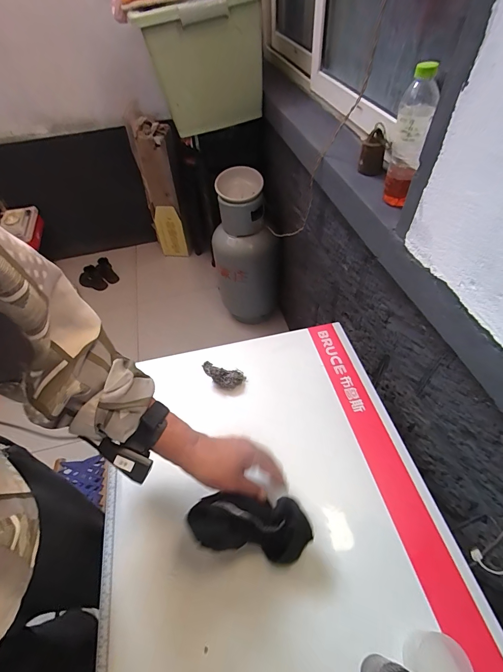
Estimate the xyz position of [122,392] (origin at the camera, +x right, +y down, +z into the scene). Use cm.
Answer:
(-15.4, 6.8, 39.4)

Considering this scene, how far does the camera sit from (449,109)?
461 millimetres

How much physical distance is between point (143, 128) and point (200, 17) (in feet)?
2.988

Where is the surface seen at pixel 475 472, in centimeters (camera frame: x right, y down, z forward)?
(39.9, 24.3, 58.3)

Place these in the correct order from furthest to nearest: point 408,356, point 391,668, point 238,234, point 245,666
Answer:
point 238,234 > point 408,356 > point 245,666 > point 391,668

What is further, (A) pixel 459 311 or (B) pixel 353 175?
(B) pixel 353 175

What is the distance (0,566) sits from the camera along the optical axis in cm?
33.9

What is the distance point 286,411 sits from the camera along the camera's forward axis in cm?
65.6

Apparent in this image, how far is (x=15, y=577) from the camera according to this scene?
1.156ft

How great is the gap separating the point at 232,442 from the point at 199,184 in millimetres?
1749

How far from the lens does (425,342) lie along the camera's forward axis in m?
0.640

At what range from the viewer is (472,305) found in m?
0.482

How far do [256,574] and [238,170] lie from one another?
1363 mm

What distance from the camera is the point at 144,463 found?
41.1cm

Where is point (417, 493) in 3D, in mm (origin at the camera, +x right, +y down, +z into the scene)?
(277, 262, 547)

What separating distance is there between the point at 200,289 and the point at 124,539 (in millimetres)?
1609

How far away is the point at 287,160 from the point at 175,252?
121.3 cm

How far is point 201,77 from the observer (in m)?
1.146

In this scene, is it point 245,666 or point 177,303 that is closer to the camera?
point 245,666

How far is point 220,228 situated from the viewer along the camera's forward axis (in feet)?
4.798

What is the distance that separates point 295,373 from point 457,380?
0.296 metres

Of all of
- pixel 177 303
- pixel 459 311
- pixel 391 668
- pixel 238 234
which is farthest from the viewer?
pixel 177 303

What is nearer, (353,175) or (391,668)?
(391,668)
